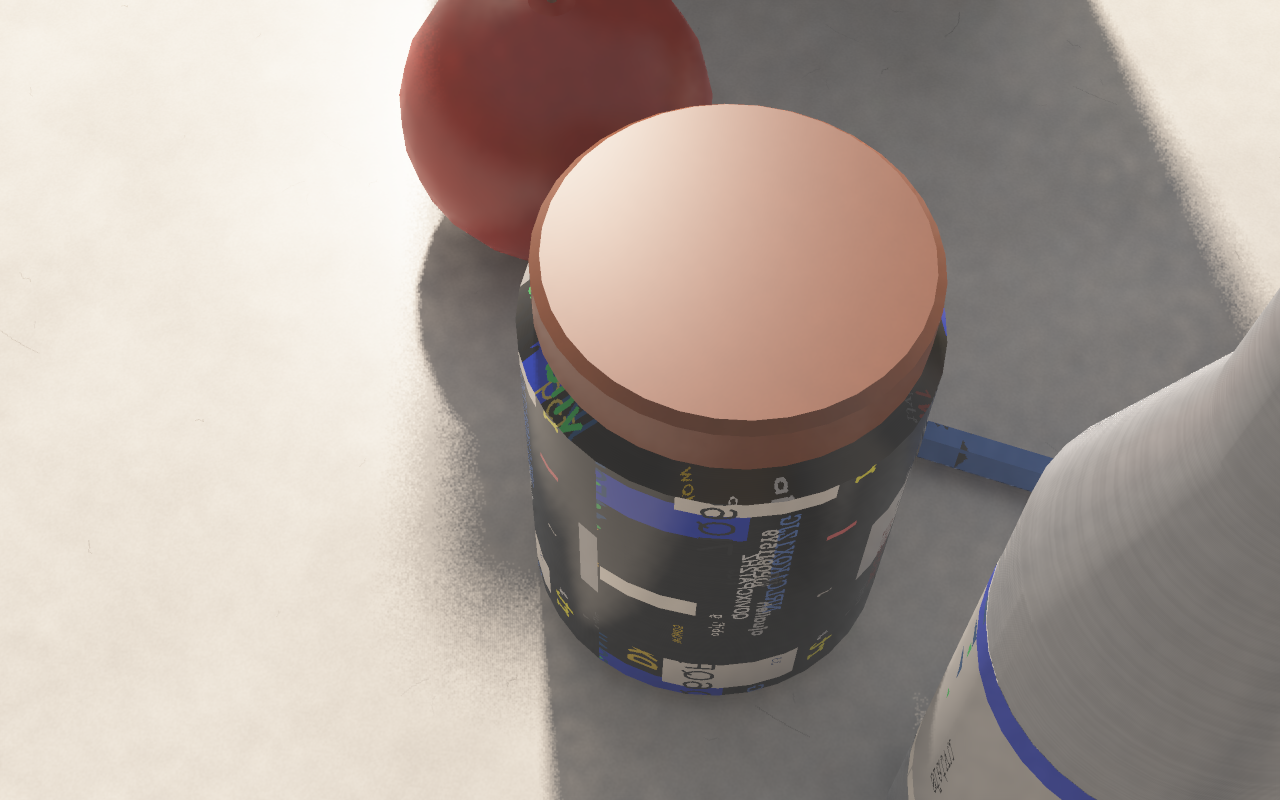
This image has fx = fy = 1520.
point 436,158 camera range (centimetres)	37.5
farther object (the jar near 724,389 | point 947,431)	point 947,431
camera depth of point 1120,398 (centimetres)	39.7
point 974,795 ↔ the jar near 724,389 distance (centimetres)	8.0
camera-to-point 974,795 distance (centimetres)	25.6
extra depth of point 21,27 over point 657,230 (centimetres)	18.8
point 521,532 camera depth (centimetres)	37.3
